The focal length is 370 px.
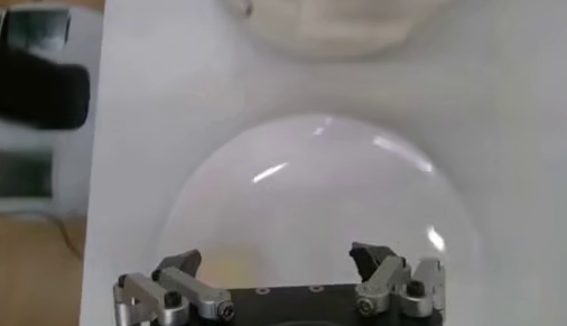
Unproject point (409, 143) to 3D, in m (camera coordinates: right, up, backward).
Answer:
(0.135, 0.020, -0.408)

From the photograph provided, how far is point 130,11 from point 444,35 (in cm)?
35.8

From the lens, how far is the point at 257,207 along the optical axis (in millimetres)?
373

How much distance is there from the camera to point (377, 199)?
0.387m

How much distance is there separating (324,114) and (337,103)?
38 mm

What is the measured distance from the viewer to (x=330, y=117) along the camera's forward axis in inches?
14.95

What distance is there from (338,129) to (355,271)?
0.144m

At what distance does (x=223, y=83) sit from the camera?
0.401m

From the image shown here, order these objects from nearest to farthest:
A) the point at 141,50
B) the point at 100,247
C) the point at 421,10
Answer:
the point at 421,10, the point at 100,247, the point at 141,50

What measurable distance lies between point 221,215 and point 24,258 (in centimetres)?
99.3

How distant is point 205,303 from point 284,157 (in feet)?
0.801

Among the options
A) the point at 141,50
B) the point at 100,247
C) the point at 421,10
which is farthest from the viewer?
the point at 141,50

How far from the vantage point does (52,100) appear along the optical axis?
82.1cm

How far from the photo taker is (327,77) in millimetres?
414

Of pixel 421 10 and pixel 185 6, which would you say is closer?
pixel 421 10

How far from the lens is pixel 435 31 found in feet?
1.433

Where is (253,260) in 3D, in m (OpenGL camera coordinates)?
(-0.030, -0.097, -0.366)

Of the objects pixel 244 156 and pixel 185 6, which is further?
pixel 185 6

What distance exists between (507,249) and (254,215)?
265 mm

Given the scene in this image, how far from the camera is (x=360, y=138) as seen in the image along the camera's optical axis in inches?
15.10

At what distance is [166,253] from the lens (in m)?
0.346

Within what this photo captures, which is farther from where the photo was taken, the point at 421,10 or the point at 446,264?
the point at 446,264

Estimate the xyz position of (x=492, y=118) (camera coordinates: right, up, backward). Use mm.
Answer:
(230, 49, -423)
